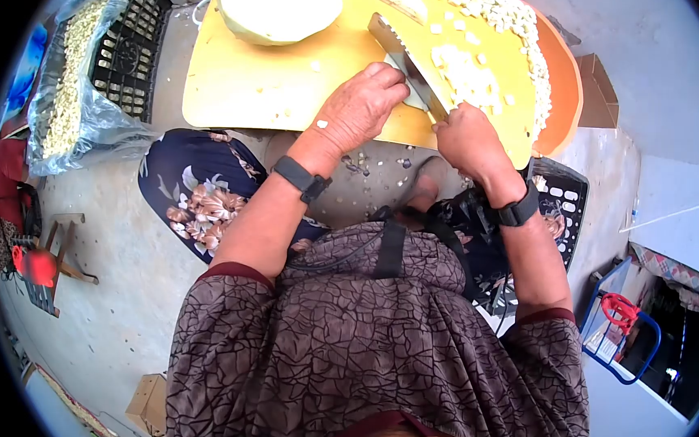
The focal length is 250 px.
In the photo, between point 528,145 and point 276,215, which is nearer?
point 276,215

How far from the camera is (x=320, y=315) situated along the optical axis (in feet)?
0.719

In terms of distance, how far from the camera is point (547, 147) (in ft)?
2.059

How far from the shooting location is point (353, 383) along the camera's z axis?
16.9 centimetres

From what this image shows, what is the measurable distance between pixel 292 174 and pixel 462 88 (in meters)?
0.286

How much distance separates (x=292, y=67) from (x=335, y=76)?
2.39 inches

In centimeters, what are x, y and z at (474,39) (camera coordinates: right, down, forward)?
(20.0, -30.1, 29.7)

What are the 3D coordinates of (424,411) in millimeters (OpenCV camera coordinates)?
(54, 149, 144)

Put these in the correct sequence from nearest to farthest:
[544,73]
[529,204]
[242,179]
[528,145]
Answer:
[529,204] < [242,179] < [528,145] < [544,73]

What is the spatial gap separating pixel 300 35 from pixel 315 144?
133 millimetres

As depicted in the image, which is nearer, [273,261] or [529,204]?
[529,204]

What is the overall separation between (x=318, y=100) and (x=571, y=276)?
5.281 ft

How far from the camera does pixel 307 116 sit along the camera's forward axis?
0.307 m

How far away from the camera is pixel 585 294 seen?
1091 mm

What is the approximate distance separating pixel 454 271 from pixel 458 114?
20.9 centimetres

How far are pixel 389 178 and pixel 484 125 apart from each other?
44.0cm

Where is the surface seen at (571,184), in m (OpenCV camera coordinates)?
(0.754, -0.117, 0.597)

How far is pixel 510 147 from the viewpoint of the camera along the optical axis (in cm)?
37.1

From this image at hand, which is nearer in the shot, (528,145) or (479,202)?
(479,202)

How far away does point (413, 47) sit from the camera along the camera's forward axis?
11.86 inches

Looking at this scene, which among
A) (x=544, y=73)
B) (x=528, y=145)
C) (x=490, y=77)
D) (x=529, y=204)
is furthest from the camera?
(x=544, y=73)

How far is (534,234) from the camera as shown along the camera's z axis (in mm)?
209

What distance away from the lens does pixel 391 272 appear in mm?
307
